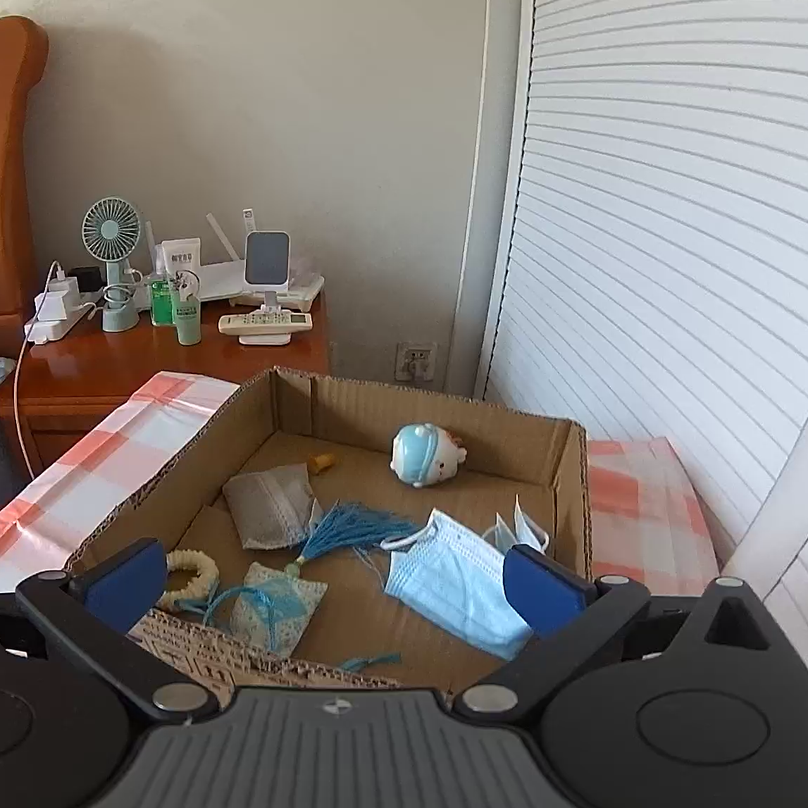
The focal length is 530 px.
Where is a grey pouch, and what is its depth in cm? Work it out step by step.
Location: (270, 505)
Edges: (233, 521), (312, 493)
Size in the image = √((312 − 233)² + (521 − 493)²) = 84 px
Real size ≈ 5.6 cm
Distance = focal length × real size ÷ size in the image = 530 × 5.6 ÷ 84 = 35.3 cm
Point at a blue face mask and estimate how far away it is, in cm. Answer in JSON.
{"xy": [457, 593], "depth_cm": 27.4}
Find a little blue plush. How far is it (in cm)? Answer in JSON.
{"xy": [422, 456], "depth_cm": 37.3}
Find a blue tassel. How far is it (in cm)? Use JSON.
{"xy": [277, 607], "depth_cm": 27.4}
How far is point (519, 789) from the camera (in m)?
0.040
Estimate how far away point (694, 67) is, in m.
0.342
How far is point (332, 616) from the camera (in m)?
0.292
